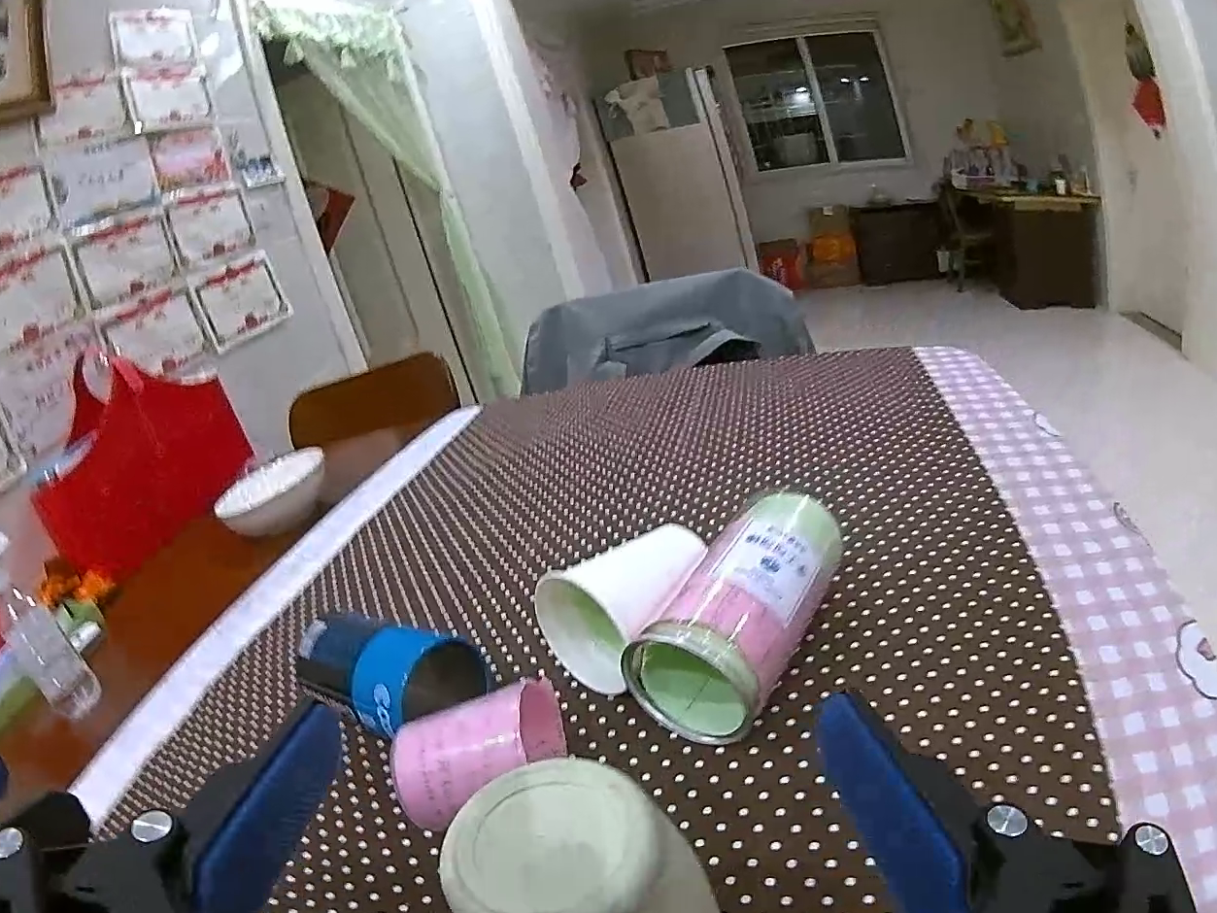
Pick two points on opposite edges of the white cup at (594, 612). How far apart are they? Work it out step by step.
Actual span ≈ 8.5 cm
Edges: (564, 666), (639, 536)
Apparent span = √((639 − 564)² + (666 − 536)²) = 150 px
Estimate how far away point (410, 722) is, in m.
0.261
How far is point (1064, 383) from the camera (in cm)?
187.9
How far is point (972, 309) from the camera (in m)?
2.914
